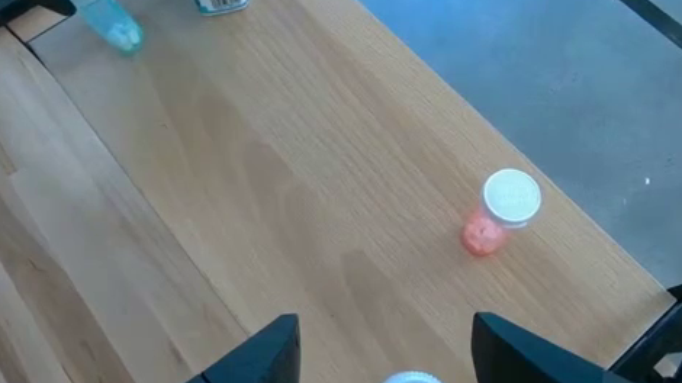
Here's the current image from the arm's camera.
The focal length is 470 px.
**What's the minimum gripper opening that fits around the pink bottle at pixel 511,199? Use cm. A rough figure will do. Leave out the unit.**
2

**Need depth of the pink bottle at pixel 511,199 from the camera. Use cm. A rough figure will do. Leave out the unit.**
22

